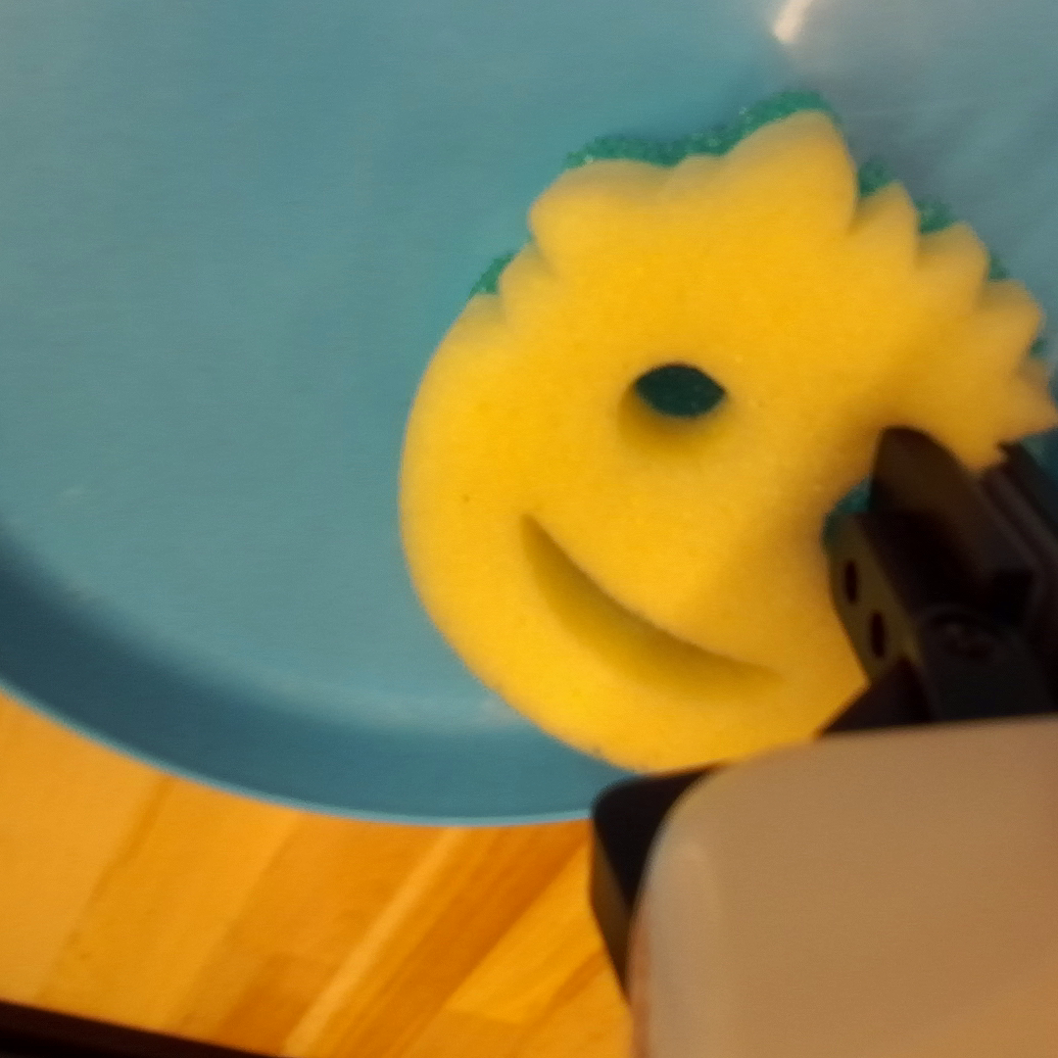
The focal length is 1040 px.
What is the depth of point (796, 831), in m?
0.072
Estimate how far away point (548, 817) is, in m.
0.226
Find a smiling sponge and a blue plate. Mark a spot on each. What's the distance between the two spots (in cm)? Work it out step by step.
Smiling sponge: pixel (725, 321), depth ≈ 14.0 cm
Blue plate: pixel (66, 244), depth ≈ 17.0 cm
Difference across the image ≈ 10.4 cm
Depth difference = 17.0 − 14.0 = 3.0 cm
Total distance = √(difference across the image² + depth difference²) = √(10.4² + 3.0²) = 10.8 cm
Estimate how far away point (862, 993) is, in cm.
6.3
